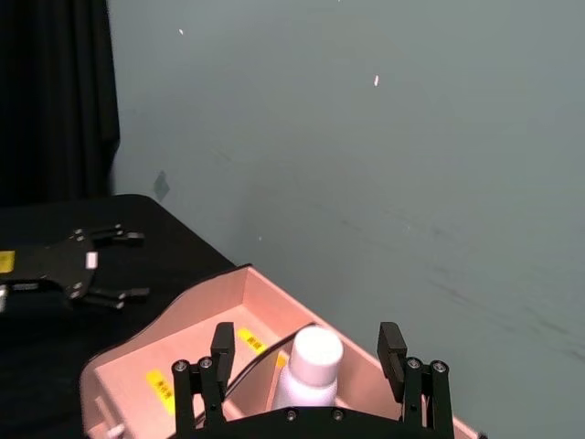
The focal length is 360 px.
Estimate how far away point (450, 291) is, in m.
0.407
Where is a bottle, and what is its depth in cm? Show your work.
Location: (307, 381)
Opposite edges: (285, 365), (336, 377)
Size in pixels = √((336 − 285)² + (377 − 365)²) = 52 px
Actual size ≈ 3.7 cm
Depth = focal length × actual size ÷ size in pixels = 360 × 3.7 ÷ 52 = 25.6 cm
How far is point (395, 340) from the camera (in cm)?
15.0
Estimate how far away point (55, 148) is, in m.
0.879
